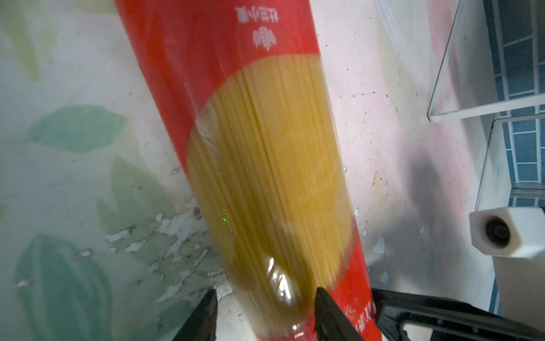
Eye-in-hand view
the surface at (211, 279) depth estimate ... 0.10 m
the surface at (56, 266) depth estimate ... 0.07 m
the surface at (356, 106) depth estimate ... 0.16 m
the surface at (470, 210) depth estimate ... 0.35 m
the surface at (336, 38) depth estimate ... 0.14 m
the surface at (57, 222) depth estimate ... 0.07 m
